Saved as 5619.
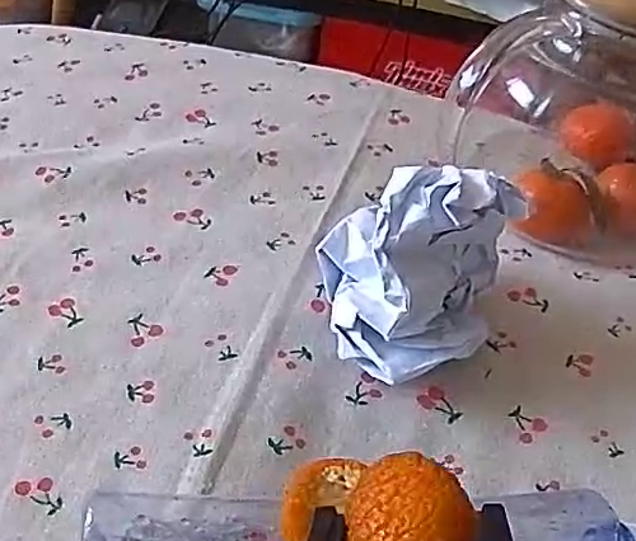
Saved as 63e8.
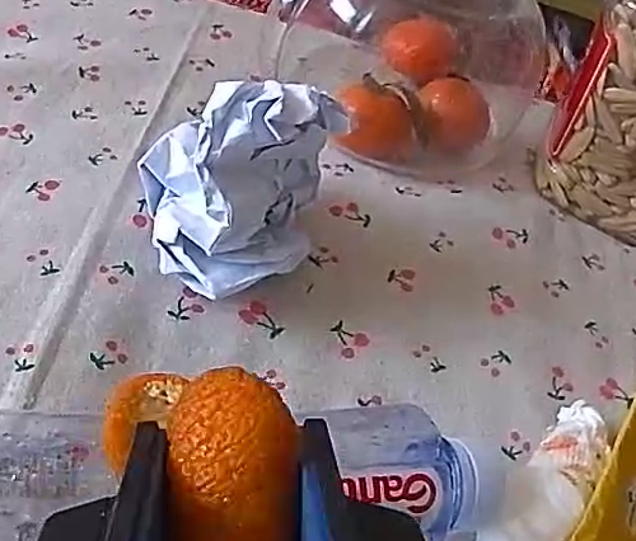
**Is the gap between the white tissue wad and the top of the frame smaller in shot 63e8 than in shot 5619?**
yes

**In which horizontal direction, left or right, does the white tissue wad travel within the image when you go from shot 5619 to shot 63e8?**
left

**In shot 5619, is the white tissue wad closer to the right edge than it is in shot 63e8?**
yes

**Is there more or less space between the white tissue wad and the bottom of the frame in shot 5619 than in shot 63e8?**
less

